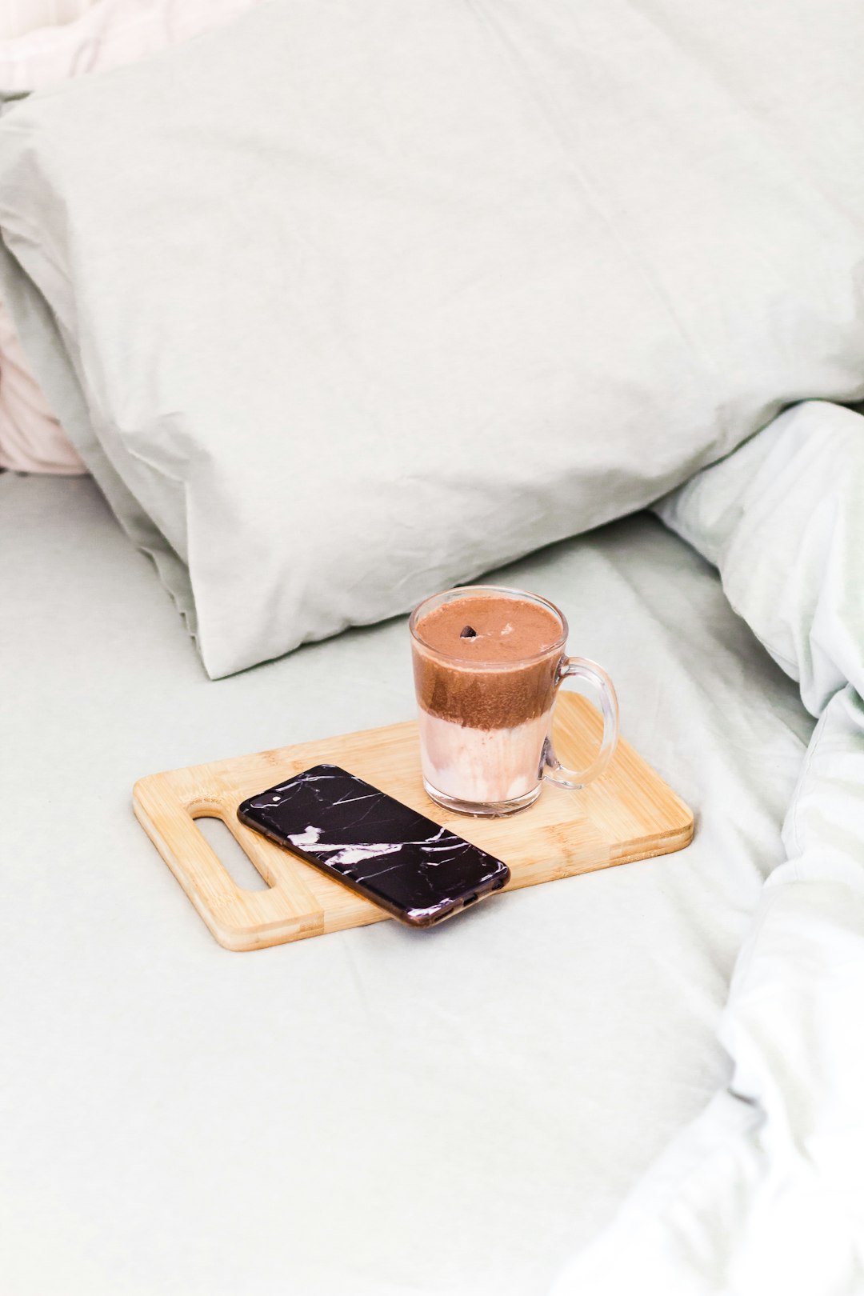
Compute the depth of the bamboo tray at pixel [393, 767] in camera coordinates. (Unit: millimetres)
roughly 1077 mm
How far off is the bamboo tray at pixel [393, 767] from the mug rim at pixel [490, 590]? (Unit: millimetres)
roughly 113 mm
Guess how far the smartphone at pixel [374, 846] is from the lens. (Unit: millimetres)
roughly 984 mm
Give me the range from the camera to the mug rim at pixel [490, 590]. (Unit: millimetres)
roughly 1074 mm
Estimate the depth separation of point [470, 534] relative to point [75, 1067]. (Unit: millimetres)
roughly 365 mm
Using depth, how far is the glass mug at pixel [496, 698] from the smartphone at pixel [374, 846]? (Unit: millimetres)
roughly 99 mm
